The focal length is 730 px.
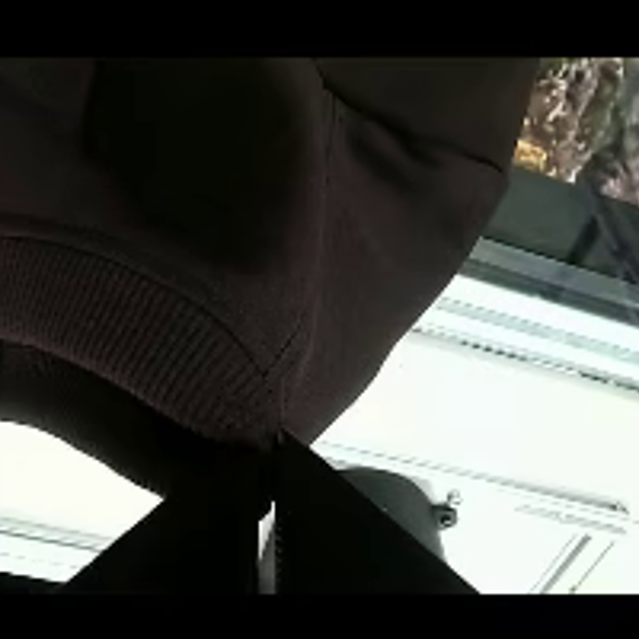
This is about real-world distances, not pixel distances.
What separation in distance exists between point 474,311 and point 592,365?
81 mm

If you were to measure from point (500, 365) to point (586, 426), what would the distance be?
0.244ft

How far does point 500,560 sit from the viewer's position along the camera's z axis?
1.688 ft

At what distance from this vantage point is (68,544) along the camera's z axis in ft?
1.592

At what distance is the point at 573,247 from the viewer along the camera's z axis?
1.309 feet

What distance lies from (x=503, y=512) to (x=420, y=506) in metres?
0.058

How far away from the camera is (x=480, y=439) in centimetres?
45.8

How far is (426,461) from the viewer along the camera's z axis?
0.466m

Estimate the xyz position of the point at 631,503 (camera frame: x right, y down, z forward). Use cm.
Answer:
(20.3, 12.1, 49.2)

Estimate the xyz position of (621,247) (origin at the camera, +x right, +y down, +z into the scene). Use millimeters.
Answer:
(157, -37, 401)

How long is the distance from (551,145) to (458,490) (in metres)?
0.225

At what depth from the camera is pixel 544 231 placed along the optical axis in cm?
39.3

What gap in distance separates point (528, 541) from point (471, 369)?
0.154 meters

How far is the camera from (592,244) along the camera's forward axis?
399mm

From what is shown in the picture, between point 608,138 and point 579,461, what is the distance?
0.206m

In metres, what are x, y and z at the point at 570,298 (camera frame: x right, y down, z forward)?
(0.136, -0.011, 0.412)

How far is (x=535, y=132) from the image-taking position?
362 mm

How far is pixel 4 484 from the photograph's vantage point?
1.501 ft
